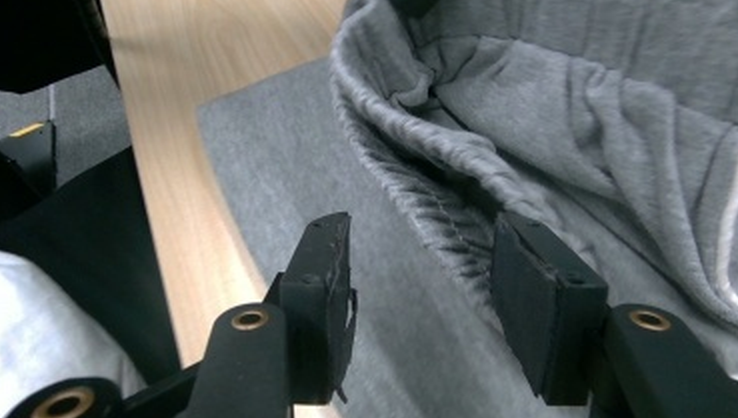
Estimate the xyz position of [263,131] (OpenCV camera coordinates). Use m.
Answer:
(-0.054, -0.040, 0.224)

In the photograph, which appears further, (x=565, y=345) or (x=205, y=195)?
(x=205, y=195)

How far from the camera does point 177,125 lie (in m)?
0.24

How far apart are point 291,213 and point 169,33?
18.6 cm

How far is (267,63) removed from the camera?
0.843 feet

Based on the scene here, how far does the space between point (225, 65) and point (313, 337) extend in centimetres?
23.4

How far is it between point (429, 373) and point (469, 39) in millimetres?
141

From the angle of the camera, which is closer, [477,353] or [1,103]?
[477,353]

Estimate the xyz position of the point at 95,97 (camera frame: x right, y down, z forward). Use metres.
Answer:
(-0.780, -0.319, 1.264)

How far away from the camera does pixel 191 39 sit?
0.28 m

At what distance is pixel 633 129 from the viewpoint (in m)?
0.15

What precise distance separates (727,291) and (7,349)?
27.5 cm

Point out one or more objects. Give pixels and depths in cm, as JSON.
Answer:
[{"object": "white drawstring", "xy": [727, 243], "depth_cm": 11.2}]

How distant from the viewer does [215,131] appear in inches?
9.09

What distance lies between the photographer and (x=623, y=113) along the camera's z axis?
158mm

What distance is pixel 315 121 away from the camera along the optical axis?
0.722ft

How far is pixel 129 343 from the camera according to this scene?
23.0 cm

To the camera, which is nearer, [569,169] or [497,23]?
[569,169]
